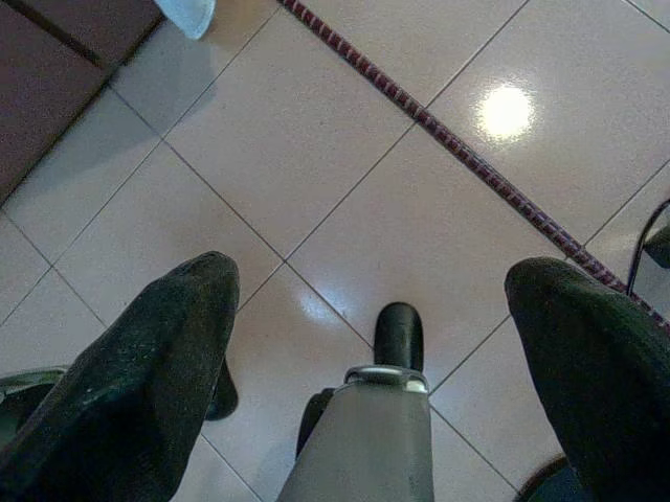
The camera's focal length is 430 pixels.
Operator: The surface at column 166, row 349 closer than the surface at column 402, row 272?
Options: Yes | No
Robot: Yes
Operator: How far does the surface at column 536, row 196 sit from the surface at column 166, row 349?
Options: 282.3 cm | 63.4 cm | 595.8 cm | 133.7 cm
Robot: 63.4 cm
Operator: At what distance from the camera does the surface at column 536, row 196 appear?
Options: 102.1 cm | 21.1 cm | 60.4 cm | 35.7 cm
Robot: 60.4 cm
Operator: Range to the surface at column 352, row 22?
Options: 32.0 cm | 63.3 cm
Robot: 63.3 cm
Operator: does the surface at column 374, row 107 sit further than 26 cm away from the lens
Options: Yes | No
Robot: Yes
